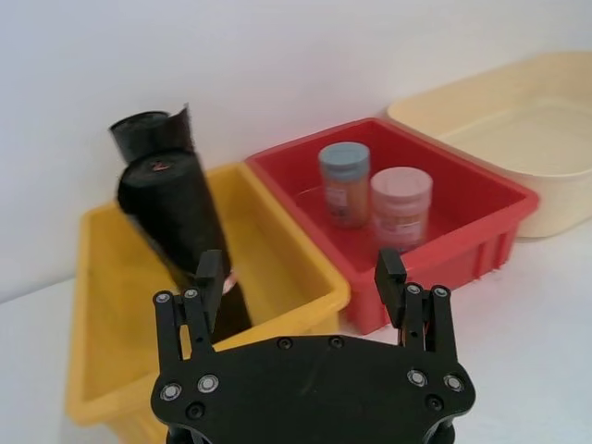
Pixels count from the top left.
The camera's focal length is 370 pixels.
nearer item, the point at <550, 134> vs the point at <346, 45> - the point at <346, 45>
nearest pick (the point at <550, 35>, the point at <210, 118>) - the point at <210, 118>
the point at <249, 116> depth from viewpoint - 0.434 m
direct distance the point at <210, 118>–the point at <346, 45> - 0.194 m
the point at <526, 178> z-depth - 0.325 m
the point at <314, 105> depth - 0.470 m
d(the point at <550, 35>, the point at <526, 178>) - 0.445 m
